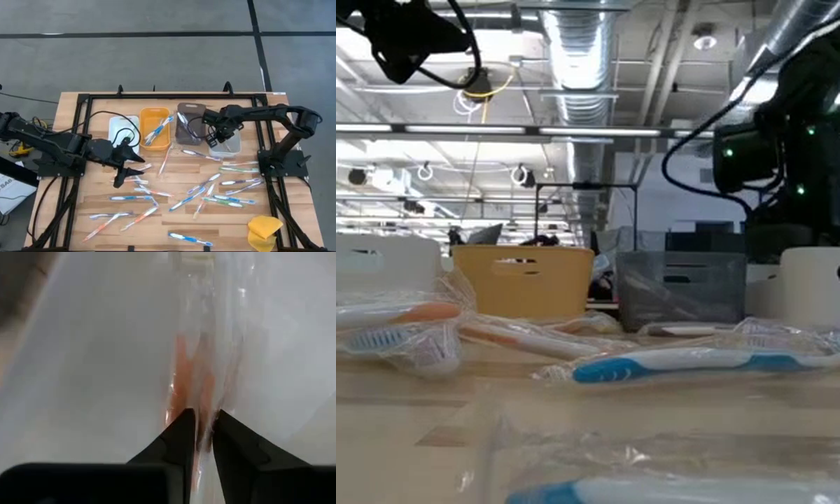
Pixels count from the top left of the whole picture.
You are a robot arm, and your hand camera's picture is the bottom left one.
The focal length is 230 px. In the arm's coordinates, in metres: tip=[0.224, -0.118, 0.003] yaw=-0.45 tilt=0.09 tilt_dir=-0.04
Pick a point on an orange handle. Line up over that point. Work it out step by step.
Orange handle: pixel (183, 372)
Spot straight below the gripper: (202, 412)
Gap right in the image ≈ -0.010 m
Gap up in the image ≈ 0.020 m
Image right, in the arm's axes = (cos(yaw), sin(yaw)) = (cos(-0.45), sin(-0.45)) = (0.900, -0.435)
Image up, in the arm's axes = (-sin(yaw), cos(yaw)) = (0.435, 0.900)
Move = gap right * image right + gap up * image up = -0.010 * (0.900, -0.435) + 0.020 * (0.435, 0.900) = (0.000, 0.022) m
Target = tip + move = (0.224, -0.118) + (0.000, 0.022) = (0.224, -0.096) m
Length of the move = sqrt(0.000^2 + 0.022^2) = 0.022 m
Lined up to begin with (within 0.02 m)? 0.022 >= 0.02, so no
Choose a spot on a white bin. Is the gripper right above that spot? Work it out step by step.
White bin: pixel (91, 357)
Spot straight below the gripper: (202, 412)
Gap right in the image ≈ -0.054 m
Gap up in the image ≈ 0.027 m
Image right, in the arm's axes = (cos(yaw), sin(yaw)) = (cos(-0.45), sin(-0.45)) = (0.900, -0.435)
Image up, in the arm's axes = (-sin(yaw), cos(yaw)) = (0.435, 0.900)
Move = gap right * image right + gap up * image up = -0.054 * (0.900, -0.435) + 0.027 * (0.435, 0.900) = (-0.037, 0.048) m
Target = tip + move = (0.224, -0.118) + (-0.037, 0.048) = (0.187, -0.070) m
Length of the move = sqrt((-0.037)^2 + 0.048^2) = 0.061 m
Lined up (within 0.02 m)? 0.061 >= 0.02, so no
